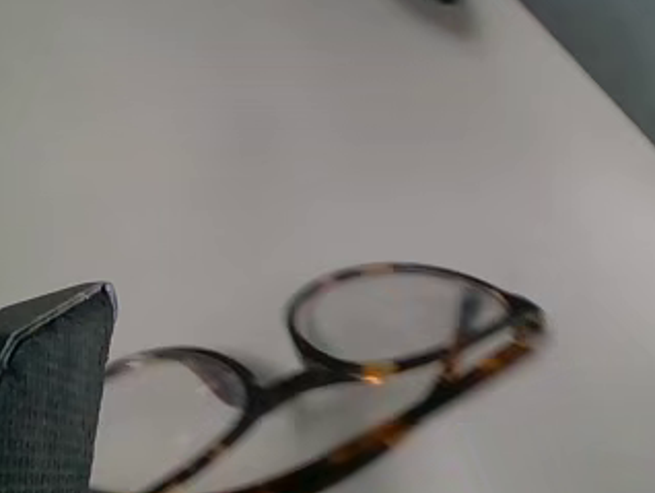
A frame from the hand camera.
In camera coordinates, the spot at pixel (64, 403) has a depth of 8.2 centimeters.
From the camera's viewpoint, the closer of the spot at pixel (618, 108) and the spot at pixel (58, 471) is the spot at pixel (58, 471).
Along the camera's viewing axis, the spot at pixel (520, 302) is 21.2 centimeters out.
